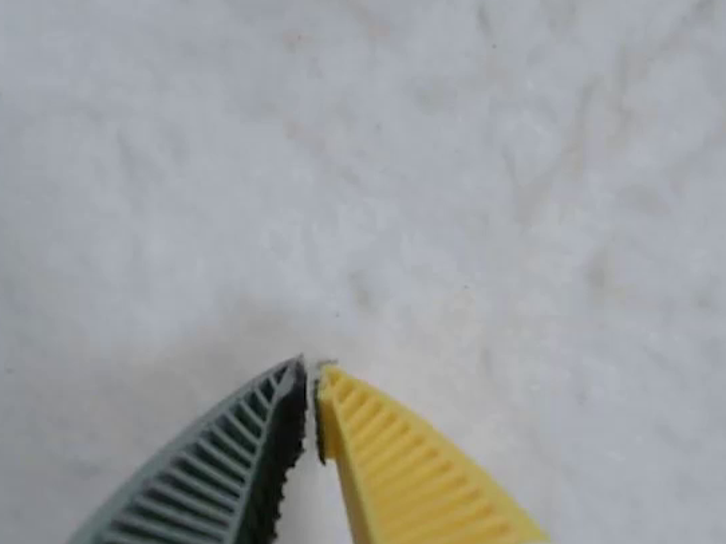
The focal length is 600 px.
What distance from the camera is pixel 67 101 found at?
6.31 inches

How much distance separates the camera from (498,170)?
0.153m

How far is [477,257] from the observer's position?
0.148 metres

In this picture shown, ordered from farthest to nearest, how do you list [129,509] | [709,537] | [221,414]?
[709,537] > [221,414] > [129,509]

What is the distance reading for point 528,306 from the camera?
5.76 inches

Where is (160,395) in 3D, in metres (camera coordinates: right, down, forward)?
(-0.049, 0.030, 0.144)

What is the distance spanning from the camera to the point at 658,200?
0.151m

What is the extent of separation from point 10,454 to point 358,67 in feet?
0.423

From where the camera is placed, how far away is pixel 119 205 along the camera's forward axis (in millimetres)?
154

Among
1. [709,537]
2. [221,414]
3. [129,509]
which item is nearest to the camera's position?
[129,509]

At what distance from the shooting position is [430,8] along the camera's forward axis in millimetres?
162

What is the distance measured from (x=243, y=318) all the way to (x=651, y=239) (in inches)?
3.98

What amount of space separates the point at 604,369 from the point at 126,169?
0.128 meters

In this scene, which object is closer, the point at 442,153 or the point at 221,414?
the point at 221,414

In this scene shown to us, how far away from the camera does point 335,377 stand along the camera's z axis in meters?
0.129

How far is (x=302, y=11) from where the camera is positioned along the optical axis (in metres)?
0.163

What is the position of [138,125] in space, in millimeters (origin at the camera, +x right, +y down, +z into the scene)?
(-59, -39, 158)

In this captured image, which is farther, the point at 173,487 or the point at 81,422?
the point at 81,422

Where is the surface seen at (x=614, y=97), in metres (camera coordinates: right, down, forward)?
(0.064, -0.044, 0.156)

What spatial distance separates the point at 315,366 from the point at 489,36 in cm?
9.7

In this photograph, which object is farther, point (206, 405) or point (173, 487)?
point (206, 405)

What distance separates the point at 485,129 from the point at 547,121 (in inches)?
0.62

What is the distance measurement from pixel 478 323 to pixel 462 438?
0.027 m
